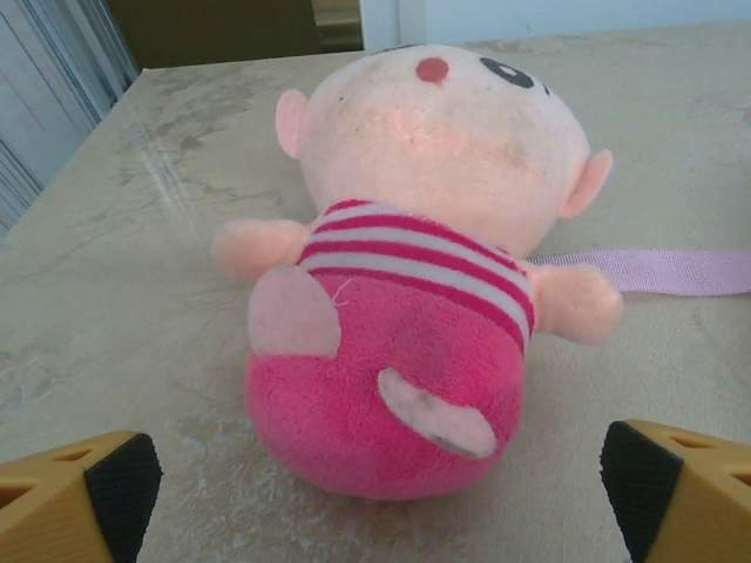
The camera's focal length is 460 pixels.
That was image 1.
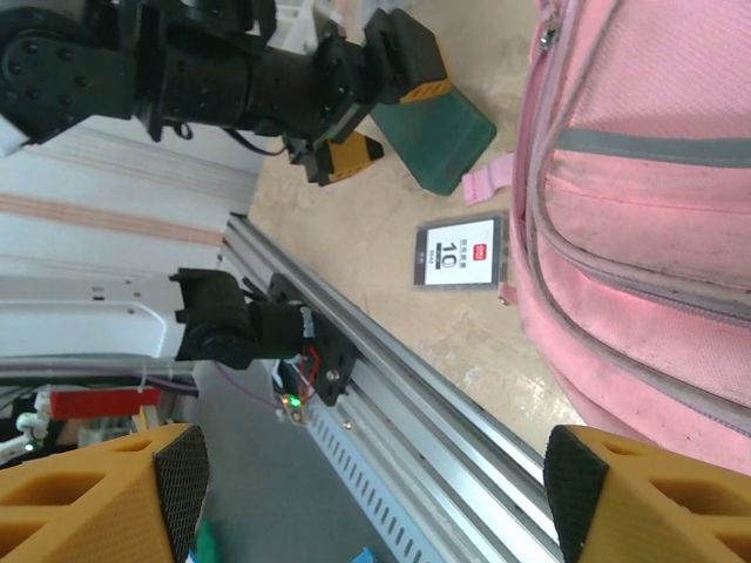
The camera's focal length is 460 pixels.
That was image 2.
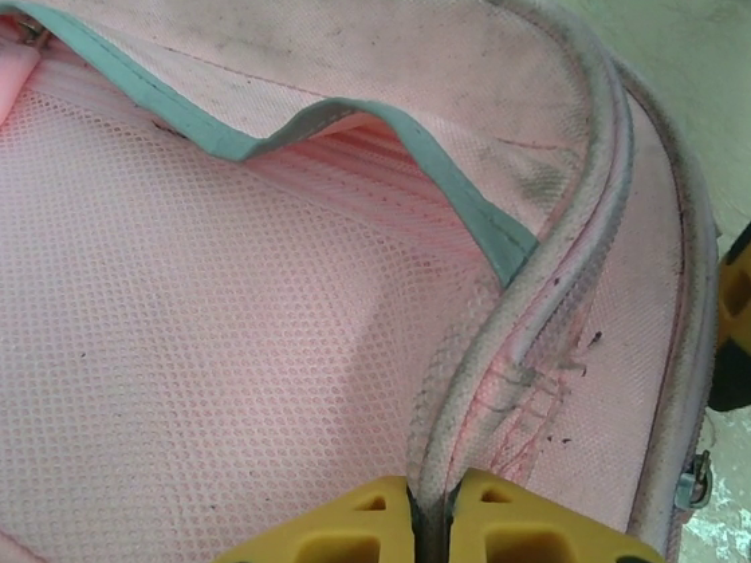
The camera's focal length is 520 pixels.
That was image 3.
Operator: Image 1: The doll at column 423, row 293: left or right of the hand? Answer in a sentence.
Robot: It's right for the doll at column 423, row 293.
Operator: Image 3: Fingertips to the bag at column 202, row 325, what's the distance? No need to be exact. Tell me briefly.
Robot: Estimated at 72 millimeters.
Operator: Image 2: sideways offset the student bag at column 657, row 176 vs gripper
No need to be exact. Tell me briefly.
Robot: Estimate: 105 millimeters to the right.
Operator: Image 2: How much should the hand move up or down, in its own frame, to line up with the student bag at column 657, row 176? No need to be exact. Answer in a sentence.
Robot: Nudge it 29 millimeters up.
